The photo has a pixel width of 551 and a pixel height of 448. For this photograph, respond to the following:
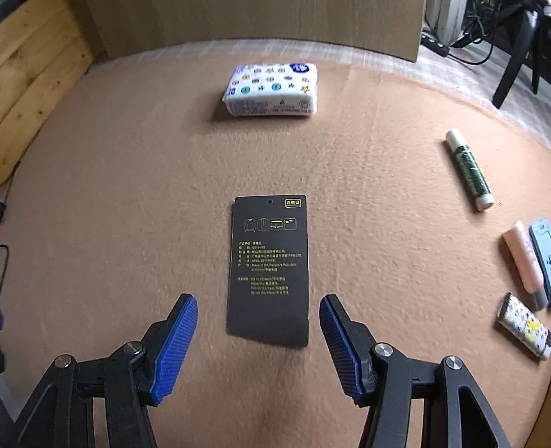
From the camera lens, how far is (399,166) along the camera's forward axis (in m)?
0.170

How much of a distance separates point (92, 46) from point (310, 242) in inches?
24.34

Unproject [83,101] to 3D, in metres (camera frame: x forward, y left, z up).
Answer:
(0.307, 0.326, 0.220)

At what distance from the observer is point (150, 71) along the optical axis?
28.6 centimetres

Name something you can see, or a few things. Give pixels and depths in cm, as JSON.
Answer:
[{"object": "tan felt tabletop", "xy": [133, 203], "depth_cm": 19.3}]

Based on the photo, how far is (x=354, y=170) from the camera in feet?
0.571

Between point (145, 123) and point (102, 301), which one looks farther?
point (145, 123)

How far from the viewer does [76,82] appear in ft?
1.186

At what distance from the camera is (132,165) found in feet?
0.693

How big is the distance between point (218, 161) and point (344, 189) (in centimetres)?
9.9

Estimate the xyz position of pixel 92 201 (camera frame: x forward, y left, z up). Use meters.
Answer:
(0.204, 0.180, 0.025)

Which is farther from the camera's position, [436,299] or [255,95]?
[255,95]

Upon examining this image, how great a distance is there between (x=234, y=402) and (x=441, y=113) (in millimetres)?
287

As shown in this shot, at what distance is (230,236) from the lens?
16.8 cm

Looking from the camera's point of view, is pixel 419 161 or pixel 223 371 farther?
pixel 419 161

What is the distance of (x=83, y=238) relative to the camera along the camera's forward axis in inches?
7.41

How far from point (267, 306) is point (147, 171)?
6.23 inches

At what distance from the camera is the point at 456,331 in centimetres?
12.1
